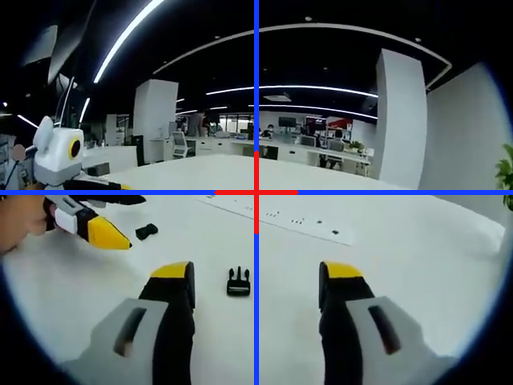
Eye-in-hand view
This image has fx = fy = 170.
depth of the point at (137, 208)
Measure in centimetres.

~24.3 centimeters

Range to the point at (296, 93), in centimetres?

~426.0 centimeters

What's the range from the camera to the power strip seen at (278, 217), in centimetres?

~25.4 centimeters

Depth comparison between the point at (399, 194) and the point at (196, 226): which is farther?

the point at (399, 194)

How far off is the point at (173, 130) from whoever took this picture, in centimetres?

~353.2 centimeters

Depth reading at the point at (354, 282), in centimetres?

~7.2 centimeters

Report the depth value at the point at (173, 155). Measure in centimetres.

~320.9 centimeters

